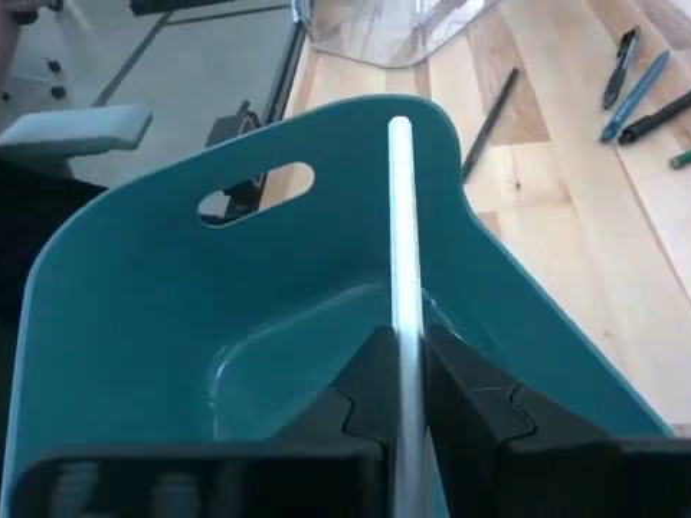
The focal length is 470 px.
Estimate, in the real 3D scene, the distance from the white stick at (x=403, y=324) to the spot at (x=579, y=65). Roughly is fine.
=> 43 cm.
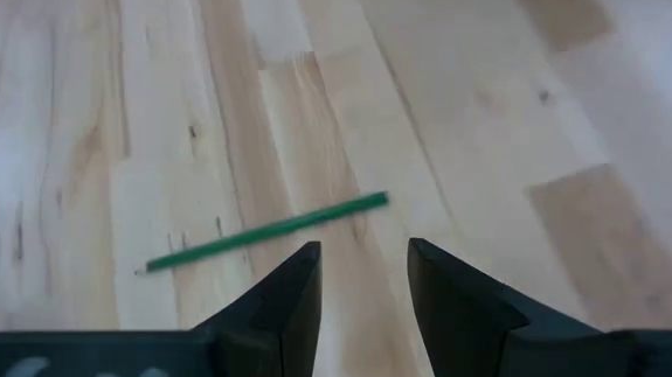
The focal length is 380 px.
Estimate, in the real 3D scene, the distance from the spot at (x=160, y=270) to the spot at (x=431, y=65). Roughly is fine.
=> 22 cm.
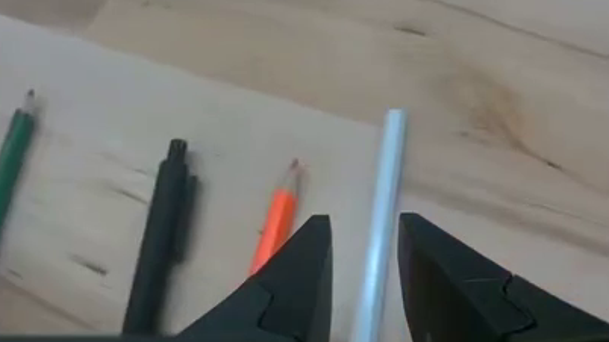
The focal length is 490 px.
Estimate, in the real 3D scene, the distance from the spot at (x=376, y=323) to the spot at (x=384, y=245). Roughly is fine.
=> 2 cm.
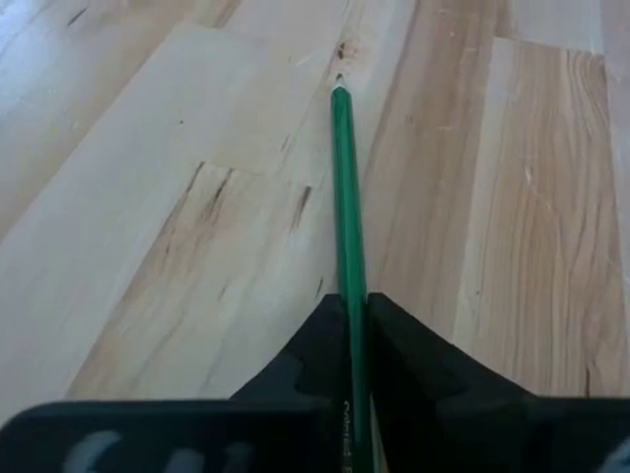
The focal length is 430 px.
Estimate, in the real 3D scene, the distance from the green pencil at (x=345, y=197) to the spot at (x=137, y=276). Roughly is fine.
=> 6 cm.
